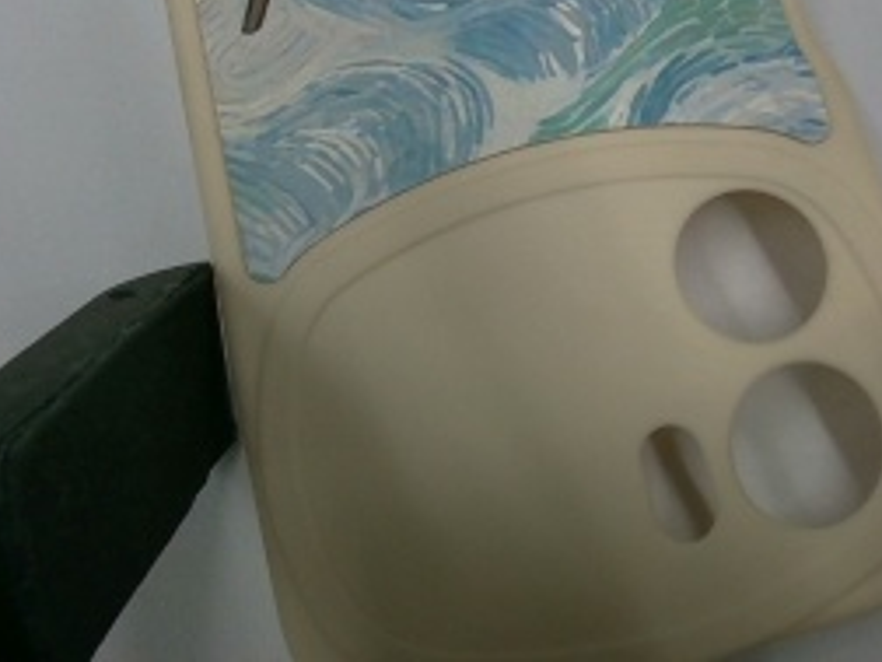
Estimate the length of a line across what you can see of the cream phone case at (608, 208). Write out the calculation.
True span ≈ 8.0 cm
Endpoints: (218, 276), (870, 163)
Span in pixels = √((870 - 218)² + (276 - 163)²) = 662 px
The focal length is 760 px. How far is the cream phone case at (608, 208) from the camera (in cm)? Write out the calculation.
Distance from the camera = focal length · true span / span in pixels = 760 · 8.0 / 662 = 9.2 cm
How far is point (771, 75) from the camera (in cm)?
9.4
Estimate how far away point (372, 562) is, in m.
0.085
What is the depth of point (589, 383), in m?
0.086
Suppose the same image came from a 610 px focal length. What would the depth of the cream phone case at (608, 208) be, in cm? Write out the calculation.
Distance from the camera = focal length · true span / span in pixels = 610 · 8.0 / 662 = 7.4 cm
